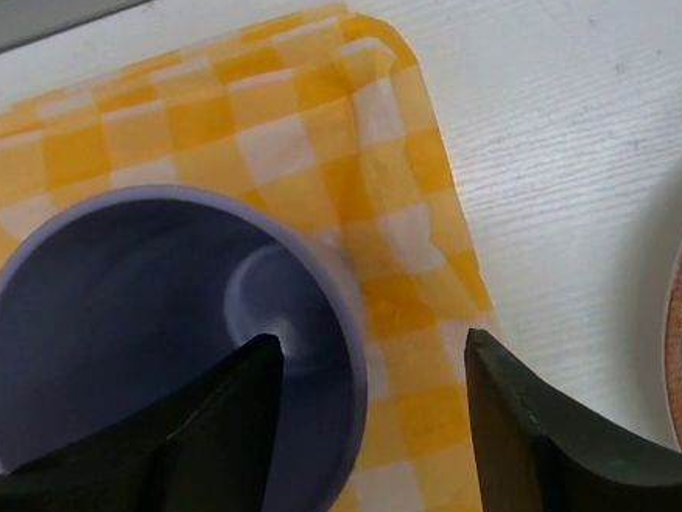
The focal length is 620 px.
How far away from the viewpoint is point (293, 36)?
231mm

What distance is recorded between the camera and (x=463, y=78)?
24.9 centimetres

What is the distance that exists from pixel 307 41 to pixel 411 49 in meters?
0.047

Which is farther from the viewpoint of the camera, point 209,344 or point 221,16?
point 221,16

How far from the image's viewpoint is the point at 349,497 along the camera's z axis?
0.810 feet

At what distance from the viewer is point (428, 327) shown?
234mm

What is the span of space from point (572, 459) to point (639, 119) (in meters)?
0.212

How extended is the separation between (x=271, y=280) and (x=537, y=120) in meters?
0.125

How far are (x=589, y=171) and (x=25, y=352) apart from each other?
207 millimetres

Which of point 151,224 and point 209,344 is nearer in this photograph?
point 151,224

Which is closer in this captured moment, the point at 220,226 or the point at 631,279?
the point at 220,226

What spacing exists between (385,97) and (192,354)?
11.2 centimetres

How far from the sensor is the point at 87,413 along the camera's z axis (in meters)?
0.157

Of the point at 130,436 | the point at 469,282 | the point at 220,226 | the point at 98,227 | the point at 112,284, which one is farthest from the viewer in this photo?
the point at 469,282

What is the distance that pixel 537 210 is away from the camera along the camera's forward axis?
0.246 meters

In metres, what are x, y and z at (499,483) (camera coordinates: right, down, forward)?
(0.027, 0.039, 0.102)

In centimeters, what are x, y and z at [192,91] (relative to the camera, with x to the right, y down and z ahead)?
(-5.7, -6.3, 24.3)

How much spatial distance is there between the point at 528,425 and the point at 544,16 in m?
0.209

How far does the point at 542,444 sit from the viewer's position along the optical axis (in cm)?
7.7

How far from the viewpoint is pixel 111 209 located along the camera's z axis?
0.137 m

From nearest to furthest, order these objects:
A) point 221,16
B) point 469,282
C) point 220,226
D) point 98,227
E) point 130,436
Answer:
1. point 130,436
2. point 98,227
3. point 220,226
4. point 469,282
5. point 221,16

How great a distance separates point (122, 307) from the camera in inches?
6.91

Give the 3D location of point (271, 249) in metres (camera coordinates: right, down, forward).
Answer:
(-0.027, -0.002, 0.243)
